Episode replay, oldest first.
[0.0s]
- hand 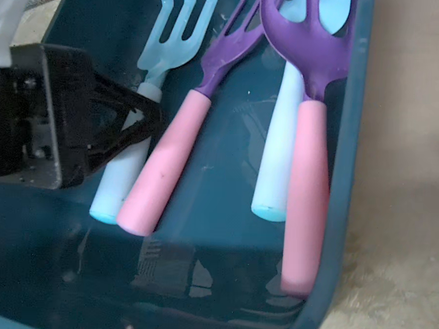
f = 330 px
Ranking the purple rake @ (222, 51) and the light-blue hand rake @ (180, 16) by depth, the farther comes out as the light-blue hand rake.
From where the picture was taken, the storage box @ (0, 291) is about 23.6 cm away.
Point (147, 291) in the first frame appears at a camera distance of 23.8 cm.
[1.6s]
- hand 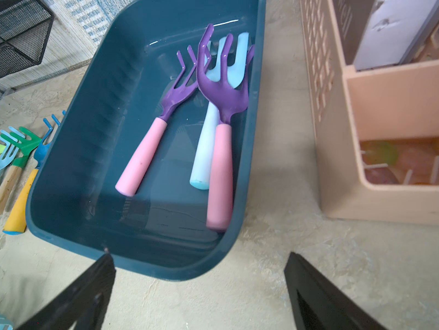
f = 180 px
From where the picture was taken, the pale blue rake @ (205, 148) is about 21.1 cm away.
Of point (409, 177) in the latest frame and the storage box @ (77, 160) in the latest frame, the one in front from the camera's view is point (409, 177) in the latest frame.
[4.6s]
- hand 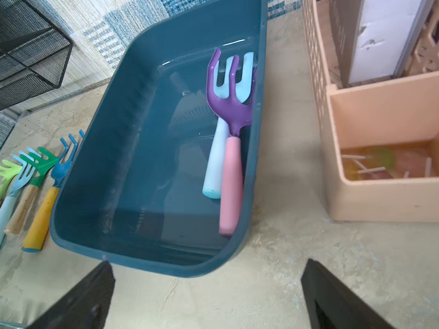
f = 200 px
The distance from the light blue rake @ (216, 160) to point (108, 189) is 17.1 cm.
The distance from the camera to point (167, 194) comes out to 27.4 cm.
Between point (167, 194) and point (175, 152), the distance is 6.1 cm.
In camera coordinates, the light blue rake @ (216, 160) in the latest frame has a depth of 24.6 cm.
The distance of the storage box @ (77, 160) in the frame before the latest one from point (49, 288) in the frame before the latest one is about 16.5 cm.
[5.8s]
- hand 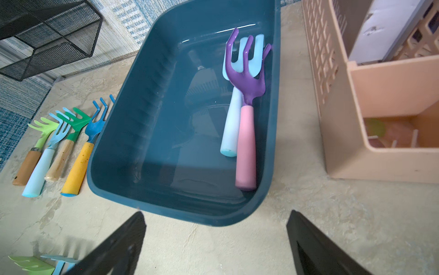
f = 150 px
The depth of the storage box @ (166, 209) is 14.8 cm.
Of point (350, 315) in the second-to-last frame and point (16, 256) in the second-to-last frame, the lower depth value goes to point (350, 315) in the second-to-last frame.
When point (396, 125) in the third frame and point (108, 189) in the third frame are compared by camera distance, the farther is point (108, 189) in the third frame.
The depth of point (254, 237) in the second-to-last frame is 21.9 cm.
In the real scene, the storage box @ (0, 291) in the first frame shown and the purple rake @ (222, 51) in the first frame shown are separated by 21.2 cm, point to point.
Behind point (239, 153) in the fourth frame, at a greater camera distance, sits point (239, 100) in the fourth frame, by 3.5 cm.
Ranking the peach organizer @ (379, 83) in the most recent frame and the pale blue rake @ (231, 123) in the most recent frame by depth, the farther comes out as the pale blue rake.
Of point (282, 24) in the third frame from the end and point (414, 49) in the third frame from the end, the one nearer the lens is point (414, 49) in the third frame from the end.
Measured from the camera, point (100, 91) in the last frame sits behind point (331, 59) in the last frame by 27.1 cm.
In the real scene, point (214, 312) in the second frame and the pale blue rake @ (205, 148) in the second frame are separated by 15.0 cm, point to point.
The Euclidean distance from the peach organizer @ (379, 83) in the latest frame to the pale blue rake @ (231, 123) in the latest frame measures 15.0 cm.
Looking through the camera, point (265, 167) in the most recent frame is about 13.5 cm away.
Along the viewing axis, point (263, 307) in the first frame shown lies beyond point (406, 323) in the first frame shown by 4.0 cm.
